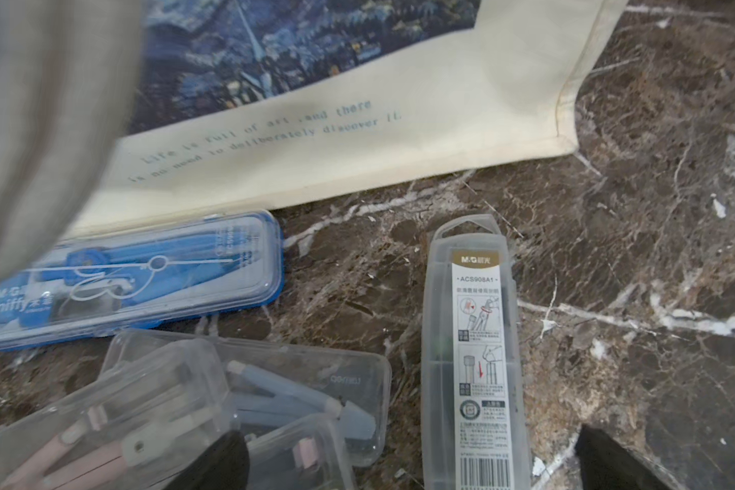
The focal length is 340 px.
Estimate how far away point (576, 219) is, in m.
0.199
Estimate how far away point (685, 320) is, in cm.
17.7
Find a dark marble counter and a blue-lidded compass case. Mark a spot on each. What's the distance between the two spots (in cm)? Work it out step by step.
Dark marble counter: at (719, 269), depth ≈ 18.6 cm
Blue-lidded compass case: at (128, 280), depth ≈ 17.9 cm
Gap across the image ≈ 31.7 cm
Depth gap = 18.6 - 17.9 = 0.7 cm
Straight-line distance = √(gap across the image² + depth gap²) = √(31.7² + 0.7²) = 31.7 cm
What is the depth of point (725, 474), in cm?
15.4
